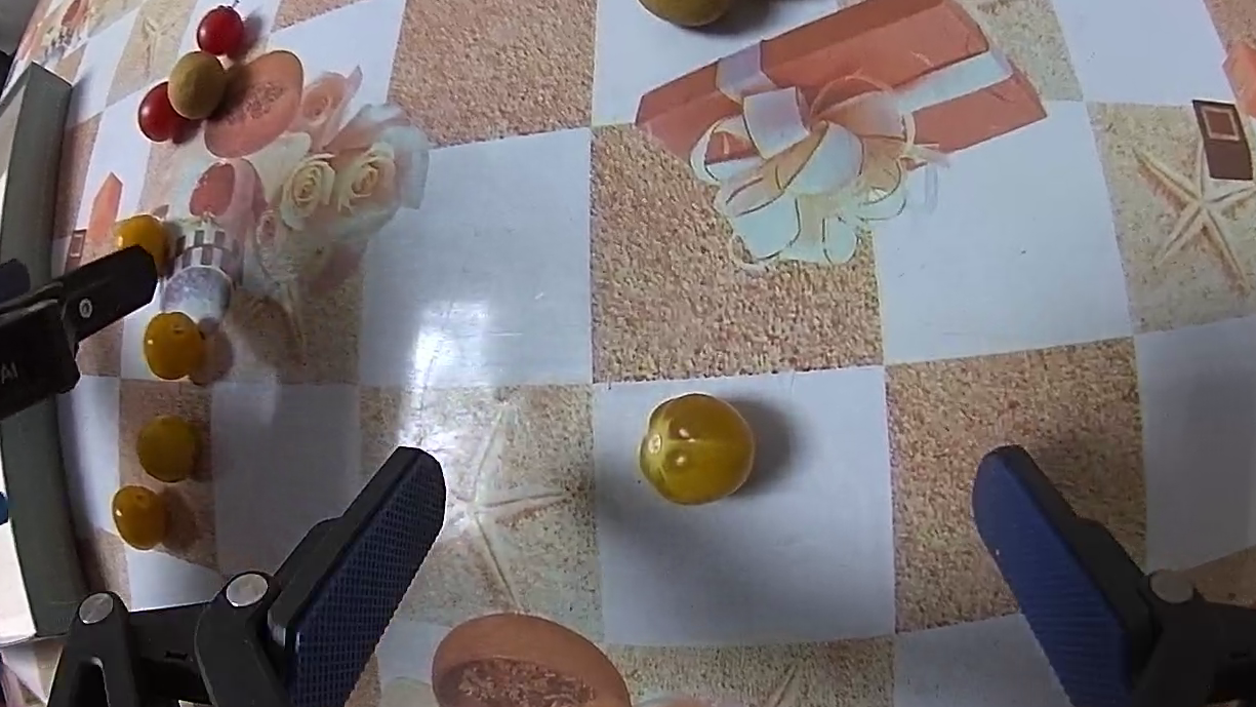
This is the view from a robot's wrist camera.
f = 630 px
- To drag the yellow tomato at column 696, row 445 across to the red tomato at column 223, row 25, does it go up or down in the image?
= up
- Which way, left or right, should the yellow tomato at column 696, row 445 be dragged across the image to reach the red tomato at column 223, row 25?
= left
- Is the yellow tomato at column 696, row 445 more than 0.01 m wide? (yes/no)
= yes
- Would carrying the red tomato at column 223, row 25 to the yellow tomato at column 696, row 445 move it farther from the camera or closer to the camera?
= closer
